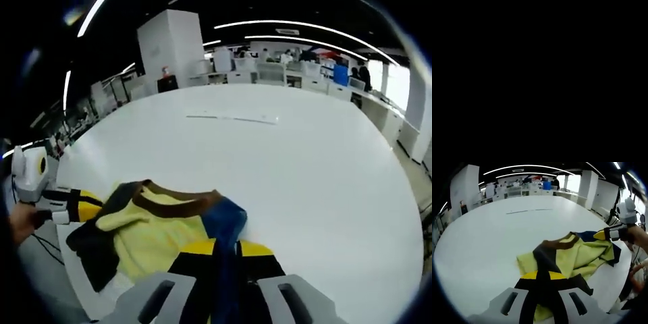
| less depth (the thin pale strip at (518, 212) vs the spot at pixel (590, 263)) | The spot at pixel (590, 263) |
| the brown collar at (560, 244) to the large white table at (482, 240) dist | 28 centimetres |
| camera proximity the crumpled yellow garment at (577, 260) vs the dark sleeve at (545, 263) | The dark sleeve |
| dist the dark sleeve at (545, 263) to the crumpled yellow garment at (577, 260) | 8 centimetres |
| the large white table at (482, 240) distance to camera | 20 centimetres |
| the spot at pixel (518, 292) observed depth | 6 centimetres |
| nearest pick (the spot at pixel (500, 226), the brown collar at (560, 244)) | The brown collar at (560, 244) |
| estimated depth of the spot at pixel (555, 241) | 20 centimetres |
